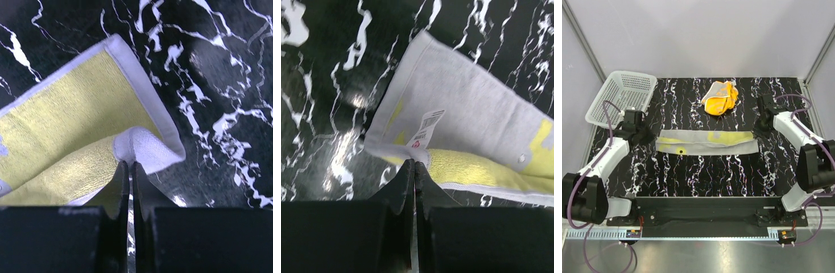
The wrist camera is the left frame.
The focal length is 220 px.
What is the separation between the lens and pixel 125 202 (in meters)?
0.082

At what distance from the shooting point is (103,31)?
7.09 inches

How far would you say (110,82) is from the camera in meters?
0.199

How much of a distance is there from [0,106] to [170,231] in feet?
0.816

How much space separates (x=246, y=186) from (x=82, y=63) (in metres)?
0.206

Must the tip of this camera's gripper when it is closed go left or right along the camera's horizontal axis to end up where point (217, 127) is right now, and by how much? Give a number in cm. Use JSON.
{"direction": "right", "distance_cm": 7.9}

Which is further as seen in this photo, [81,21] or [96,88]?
[96,88]

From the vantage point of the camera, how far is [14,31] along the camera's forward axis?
0.620ft

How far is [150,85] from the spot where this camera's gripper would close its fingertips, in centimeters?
8.2

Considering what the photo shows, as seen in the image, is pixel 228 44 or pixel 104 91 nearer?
pixel 228 44

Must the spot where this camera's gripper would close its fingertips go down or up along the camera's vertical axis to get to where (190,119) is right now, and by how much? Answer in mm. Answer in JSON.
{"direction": "up", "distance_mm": 37}

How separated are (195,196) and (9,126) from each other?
21.9 cm

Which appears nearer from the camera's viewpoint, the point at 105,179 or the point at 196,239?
the point at 196,239

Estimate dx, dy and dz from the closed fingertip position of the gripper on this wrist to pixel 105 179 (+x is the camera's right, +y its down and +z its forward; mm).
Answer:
(-25, 18, 50)

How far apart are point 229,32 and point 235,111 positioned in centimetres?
6.6

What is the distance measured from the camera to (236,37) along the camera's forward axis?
169 mm

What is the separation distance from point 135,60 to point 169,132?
0.073 metres

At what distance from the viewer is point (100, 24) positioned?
7.01 inches

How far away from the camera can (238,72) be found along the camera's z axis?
0.181m

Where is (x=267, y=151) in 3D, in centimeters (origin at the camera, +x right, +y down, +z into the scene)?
(12.5, 1.4, 21.2)

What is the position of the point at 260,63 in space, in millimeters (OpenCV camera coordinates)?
(98, -58, 176)

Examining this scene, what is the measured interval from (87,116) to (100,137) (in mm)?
27

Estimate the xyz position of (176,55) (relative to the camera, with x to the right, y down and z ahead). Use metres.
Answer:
(0.033, -0.066, 0.182)

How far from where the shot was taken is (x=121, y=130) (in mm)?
221

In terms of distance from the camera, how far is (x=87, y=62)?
0.194 meters

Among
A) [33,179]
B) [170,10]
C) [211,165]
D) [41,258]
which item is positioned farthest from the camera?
[33,179]

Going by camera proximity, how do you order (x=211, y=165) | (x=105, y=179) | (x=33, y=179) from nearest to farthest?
1. (x=105, y=179)
2. (x=211, y=165)
3. (x=33, y=179)
